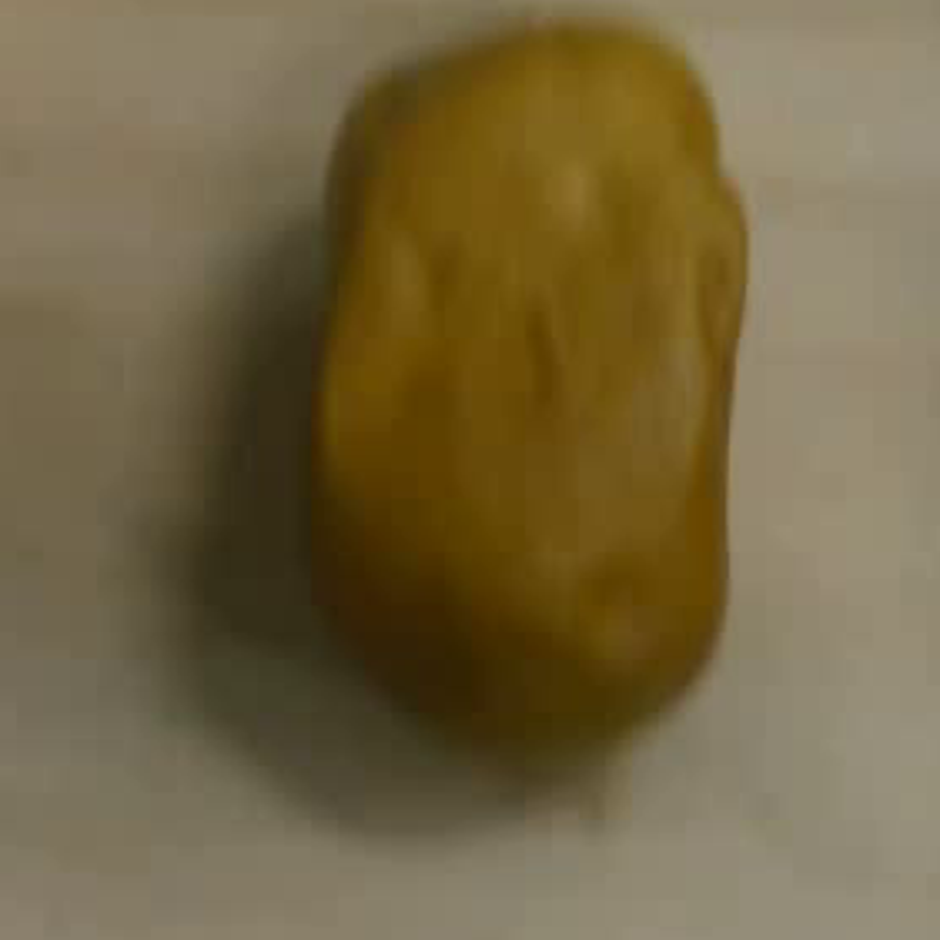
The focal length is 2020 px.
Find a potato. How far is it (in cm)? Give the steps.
Position in the image: (533, 209)
Edges: (504, 746), (551, 28)
Span in the image = sqrt((551 - 504)^2 + (746 - 28)^2) = 720 px
Actual span ≈ 8.8 cm
Depth = focal length * actual span / span in the image = 2020 * 8.8 / 720 = 24.7 cm
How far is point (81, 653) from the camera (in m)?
0.282
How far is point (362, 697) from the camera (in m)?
0.280
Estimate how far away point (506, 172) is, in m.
0.238
